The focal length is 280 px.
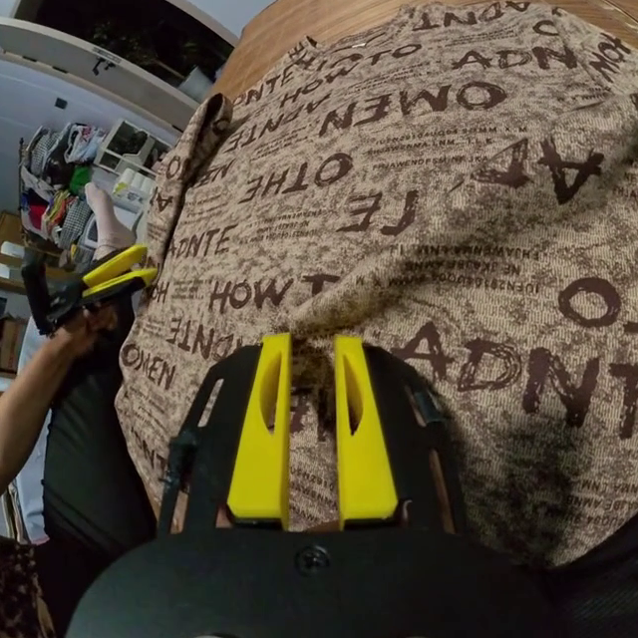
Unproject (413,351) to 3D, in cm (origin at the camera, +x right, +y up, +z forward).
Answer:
(4.9, -1.6, 14.2)

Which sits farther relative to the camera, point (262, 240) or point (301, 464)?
point (262, 240)

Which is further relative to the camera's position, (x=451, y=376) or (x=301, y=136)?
(x=301, y=136)

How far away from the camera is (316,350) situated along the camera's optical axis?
177mm

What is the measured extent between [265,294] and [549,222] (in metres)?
0.200

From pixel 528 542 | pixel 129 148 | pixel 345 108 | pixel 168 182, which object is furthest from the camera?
pixel 129 148

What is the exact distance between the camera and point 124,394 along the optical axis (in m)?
0.385

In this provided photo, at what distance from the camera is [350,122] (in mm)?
223

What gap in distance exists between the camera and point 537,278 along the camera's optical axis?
4.40 inches

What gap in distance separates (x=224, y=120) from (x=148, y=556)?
1.612 ft

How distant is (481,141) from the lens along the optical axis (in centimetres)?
14.7

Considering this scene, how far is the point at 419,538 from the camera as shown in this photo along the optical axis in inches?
1.72

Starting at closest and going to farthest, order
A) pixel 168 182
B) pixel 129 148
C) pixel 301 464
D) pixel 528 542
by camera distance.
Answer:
pixel 528 542
pixel 301 464
pixel 168 182
pixel 129 148

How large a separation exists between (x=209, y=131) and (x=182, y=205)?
121 mm

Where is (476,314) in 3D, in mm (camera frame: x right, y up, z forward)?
(77, 4, 127)

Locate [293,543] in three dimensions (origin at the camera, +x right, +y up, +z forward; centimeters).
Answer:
(-0.5, -4.3, 4.4)

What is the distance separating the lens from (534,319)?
10.8 cm

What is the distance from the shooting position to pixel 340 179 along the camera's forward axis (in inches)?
8.34

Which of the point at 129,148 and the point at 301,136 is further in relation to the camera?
the point at 129,148

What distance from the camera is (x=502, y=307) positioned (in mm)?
120

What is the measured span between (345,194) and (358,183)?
0.51 inches

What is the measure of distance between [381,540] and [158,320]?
15.69 inches

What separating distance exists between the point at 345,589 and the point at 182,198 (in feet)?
1.570
